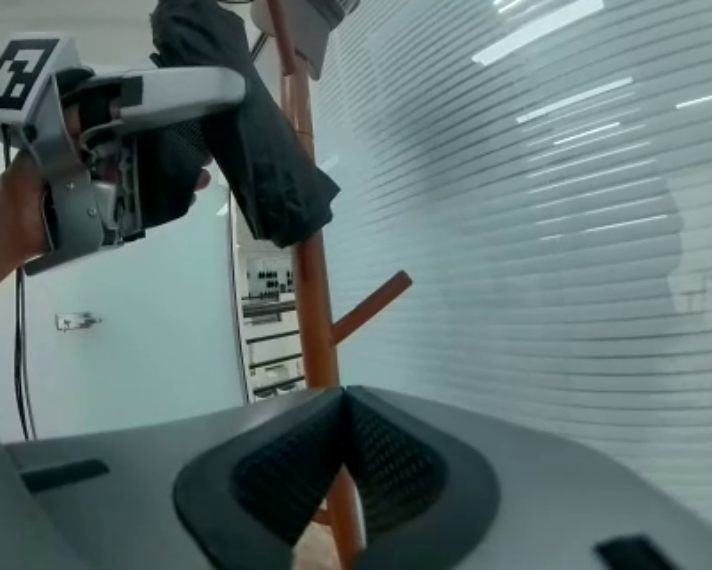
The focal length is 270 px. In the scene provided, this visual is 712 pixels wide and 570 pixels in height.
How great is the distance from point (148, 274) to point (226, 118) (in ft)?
4.456

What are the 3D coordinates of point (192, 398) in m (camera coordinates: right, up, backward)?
(-0.847, -0.617, -1.235)

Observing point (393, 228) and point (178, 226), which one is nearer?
point (393, 228)

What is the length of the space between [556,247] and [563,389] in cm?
18.2

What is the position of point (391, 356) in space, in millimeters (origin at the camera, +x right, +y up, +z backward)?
(69, -137, -512)

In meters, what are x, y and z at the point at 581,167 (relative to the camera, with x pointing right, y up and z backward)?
(0.272, 0.132, -0.251)

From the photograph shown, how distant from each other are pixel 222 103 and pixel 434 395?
48.9 centimetres

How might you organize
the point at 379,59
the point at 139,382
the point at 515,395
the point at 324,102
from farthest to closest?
the point at 139,382 → the point at 324,102 → the point at 379,59 → the point at 515,395

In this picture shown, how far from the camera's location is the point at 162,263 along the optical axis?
117.2 centimetres

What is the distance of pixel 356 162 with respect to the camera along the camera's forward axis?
54.4 centimetres

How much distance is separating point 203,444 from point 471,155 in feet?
1.431

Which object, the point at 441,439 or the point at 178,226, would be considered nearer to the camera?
the point at 441,439

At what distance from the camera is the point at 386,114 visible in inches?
18.43

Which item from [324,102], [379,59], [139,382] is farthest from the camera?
[139,382]

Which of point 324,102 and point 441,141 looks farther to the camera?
point 324,102

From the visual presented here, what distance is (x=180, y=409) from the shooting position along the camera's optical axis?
1193 mm

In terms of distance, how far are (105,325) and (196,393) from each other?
572 mm

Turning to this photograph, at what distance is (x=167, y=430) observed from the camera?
0.203 ft

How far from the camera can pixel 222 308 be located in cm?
135.2

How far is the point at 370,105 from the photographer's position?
0.495 m

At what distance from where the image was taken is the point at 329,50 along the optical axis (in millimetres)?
570

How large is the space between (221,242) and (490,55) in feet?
4.687

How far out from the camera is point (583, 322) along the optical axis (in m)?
0.273
